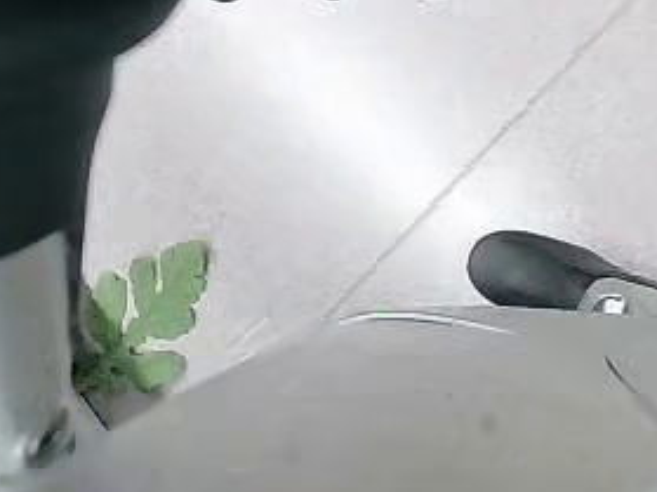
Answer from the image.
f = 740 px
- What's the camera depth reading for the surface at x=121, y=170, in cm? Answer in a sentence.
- The depth is 76 cm.
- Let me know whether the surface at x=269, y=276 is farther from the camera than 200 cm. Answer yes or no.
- no
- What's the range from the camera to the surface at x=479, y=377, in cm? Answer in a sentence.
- It's about 20 cm away.
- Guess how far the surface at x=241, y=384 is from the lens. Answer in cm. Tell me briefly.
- 17 cm, roughly.
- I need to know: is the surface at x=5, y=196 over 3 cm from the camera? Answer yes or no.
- yes
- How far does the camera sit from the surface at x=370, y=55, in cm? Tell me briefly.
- About 70 cm from the camera.
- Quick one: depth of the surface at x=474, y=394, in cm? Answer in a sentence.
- I'd estimate 19 cm.
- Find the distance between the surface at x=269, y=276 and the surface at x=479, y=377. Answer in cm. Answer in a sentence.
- It's about 52 cm.
